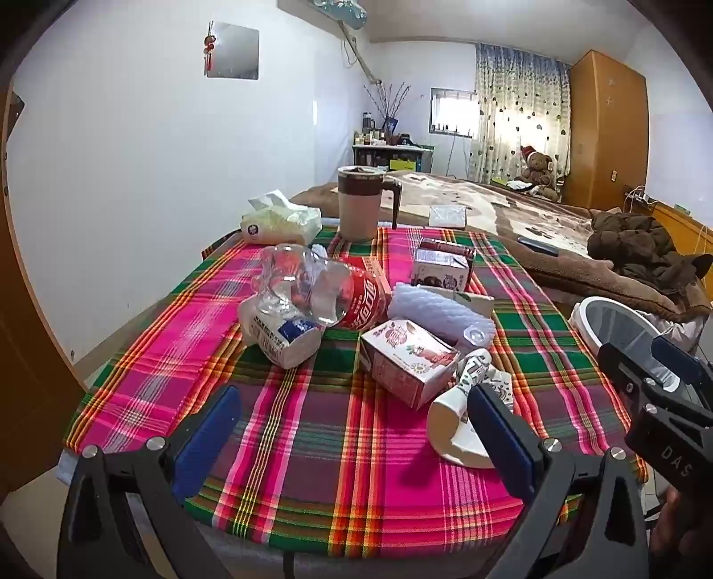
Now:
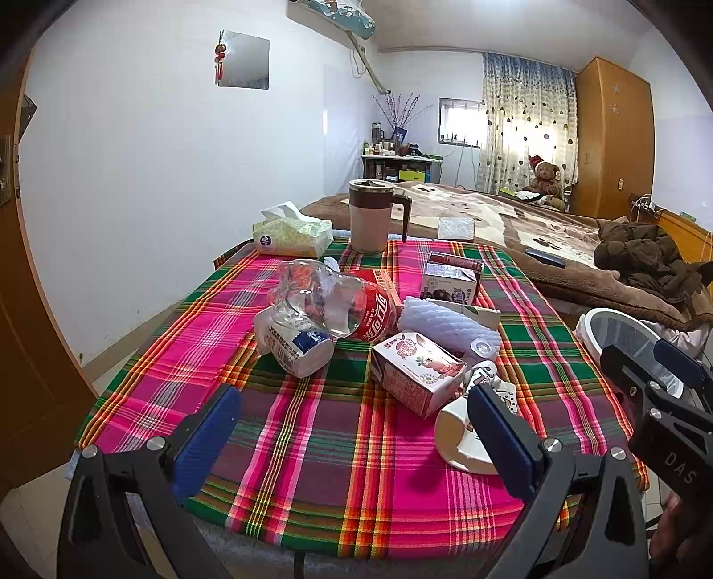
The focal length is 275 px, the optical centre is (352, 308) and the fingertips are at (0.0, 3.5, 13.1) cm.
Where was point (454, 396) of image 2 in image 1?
[447, 386]
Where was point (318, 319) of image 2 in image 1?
[305, 307]
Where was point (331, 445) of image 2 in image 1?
[319, 439]
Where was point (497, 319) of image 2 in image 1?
[490, 306]
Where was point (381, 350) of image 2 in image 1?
[370, 338]
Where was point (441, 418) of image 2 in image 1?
[434, 410]
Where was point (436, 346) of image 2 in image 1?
[428, 334]
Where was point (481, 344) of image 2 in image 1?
[475, 332]
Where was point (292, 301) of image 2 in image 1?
[276, 289]
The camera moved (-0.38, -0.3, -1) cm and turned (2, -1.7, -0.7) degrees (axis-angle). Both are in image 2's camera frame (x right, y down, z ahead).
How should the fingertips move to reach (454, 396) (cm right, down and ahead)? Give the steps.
Match in image 1: (447, 386)
Lens distortion: small
With the camera's turn undone = (447, 386) rotated by (-2, 1.7, 0.7) degrees = (456, 399)
Disparity in y = 399 − 396 = 3 px, too small to triangulate
Estimated depth ≈ 22.1 cm
Right of the camera ≈ 9.0 cm
Down from the camera ≈ 7.7 cm
From the fingertips = (right, down, depth) − fingertips = (9.0, 7.7, 22.1) − (0.0, 3.5, 13.1) = (9.0, 4.2, 9.0) cm
Would the fingertips close on that exact spot? no
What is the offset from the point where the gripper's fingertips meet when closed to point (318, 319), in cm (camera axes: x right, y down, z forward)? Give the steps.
Match in image 1: (305, 307)
Lens distortion: small
With the camera's turn undone = (305, 307) rotated by (-2, 1.7, 0.7) degrees = (313, 316)
Disparity in x = 313 − 318 = -5 px, too small to triangulate
Estimated depth ≈ 23.0 cm
Right of the camera = (x − centre x) × depth / focal length = (318 − 352) × 23.0 / 275 = -2.8 cm
Down from the camera = (y − centre y) × depth / focal length = (319 − 308) × 23.0 / 275 = 0.9 cm
From the fingertips = (right, down, depth) − fingertips = (-2.8, 0.9, 23.0) − (0.0, 3.5, 13.1) = (-2.8, -2.6, 9.9) cm
Would the fingertips close on that exact spot? no
